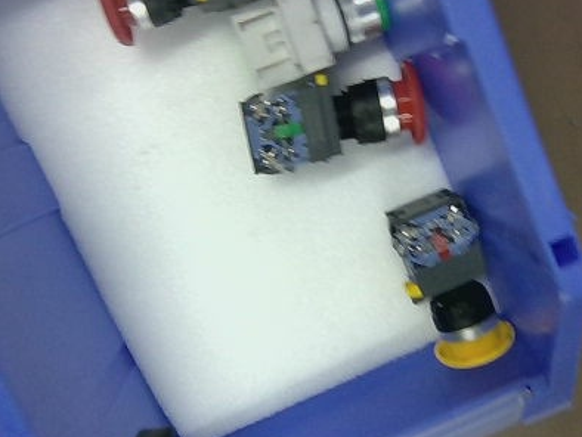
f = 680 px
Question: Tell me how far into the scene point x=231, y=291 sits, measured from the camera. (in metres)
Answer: ~0.359 metres

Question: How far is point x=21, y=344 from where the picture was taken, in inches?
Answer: ~10.6 inches

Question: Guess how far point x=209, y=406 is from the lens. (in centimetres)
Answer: ~36.7 centimetres

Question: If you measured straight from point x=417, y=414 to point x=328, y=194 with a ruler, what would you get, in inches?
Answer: ~4.4 inches

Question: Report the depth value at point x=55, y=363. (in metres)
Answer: ~0.287 metres

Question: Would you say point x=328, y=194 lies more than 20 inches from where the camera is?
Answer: no

